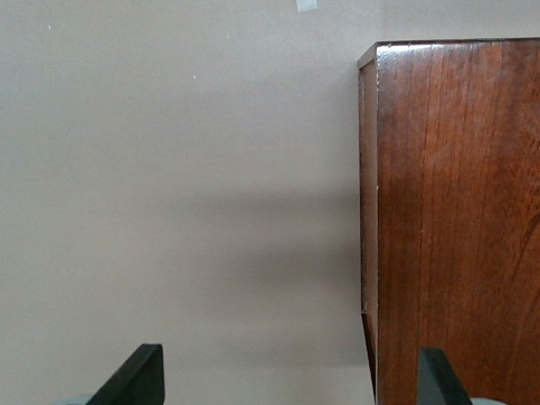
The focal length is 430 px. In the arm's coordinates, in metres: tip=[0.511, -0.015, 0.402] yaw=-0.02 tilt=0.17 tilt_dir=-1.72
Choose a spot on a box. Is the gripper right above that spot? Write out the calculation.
Box: at (515, 213)
Where the gripper would land: (317, 165)
Error right in the image ≈ 0.165 m
Error up in the image ≈ -0.003 m
Image right, in the arm's axes = (cos(yaw), sin(yaw)) = (cos(-0.02), sin(-0.02)) = (1.000, -0.020)
Image up, in the arm's axes = (-sin(yaw), cos(yaw)) = (0.020, 1.000)
Move = error right · image right + error up · image up = 0.165 · (1.000, -0.020) + (-0.003) · (0.020, 1.000) = (0.165, -0.006) m
Goal = tip + move = (0.511, -0.015) + (0.165, -0.006) = (0.676, -0.021) m
Length of the move = √(0.165² + (-0.006)²) = 0.165 m
Lined up (within 0.02 m)? 0.165 ≥ 0.02, so no
